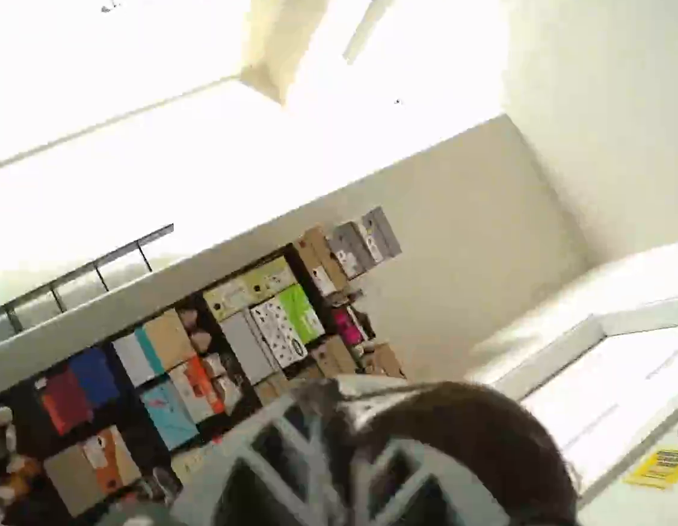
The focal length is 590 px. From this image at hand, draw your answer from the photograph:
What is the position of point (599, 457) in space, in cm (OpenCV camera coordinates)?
(55.2, 41.3, 120.0)

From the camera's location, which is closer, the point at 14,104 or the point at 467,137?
the point at 467,137

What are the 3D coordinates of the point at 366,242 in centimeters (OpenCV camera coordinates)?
(10.4, -8.2, 223.4)

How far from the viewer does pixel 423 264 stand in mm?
2525

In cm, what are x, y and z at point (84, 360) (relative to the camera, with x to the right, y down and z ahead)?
(-84.2, 32.2, 189.5)

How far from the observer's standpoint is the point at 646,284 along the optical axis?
201.2 cm

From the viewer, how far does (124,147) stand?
15.740 ft

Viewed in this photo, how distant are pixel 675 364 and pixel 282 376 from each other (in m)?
1.23

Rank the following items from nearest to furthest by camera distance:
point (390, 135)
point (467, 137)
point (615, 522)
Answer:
1. point (615, 522)
2. point (467, 137)
3. point (390, 135)

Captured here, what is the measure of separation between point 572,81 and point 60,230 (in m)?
3.85

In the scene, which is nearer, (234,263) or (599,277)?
(234,263)

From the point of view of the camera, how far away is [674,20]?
6.282 ft

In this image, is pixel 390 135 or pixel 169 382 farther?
pixel 390 135

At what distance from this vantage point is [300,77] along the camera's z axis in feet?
15.42

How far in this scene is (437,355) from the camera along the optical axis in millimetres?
2425

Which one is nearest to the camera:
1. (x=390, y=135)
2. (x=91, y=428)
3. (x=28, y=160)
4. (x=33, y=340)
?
(x=91, y=428)

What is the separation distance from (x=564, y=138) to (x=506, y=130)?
1.042 feet

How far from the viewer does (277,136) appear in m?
5.17

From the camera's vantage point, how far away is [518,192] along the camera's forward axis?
279.3cm

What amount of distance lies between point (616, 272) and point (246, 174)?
3.35m

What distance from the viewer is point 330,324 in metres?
2.14

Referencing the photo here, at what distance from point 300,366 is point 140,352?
1.802 ft

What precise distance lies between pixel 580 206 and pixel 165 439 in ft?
6.94
